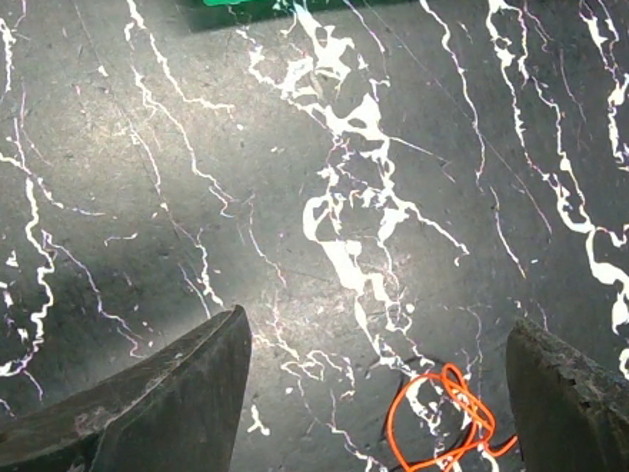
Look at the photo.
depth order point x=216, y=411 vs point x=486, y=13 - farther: Point x=486, y=13
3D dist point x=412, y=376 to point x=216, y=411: 8.0 inches
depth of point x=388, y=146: 11.9 inches
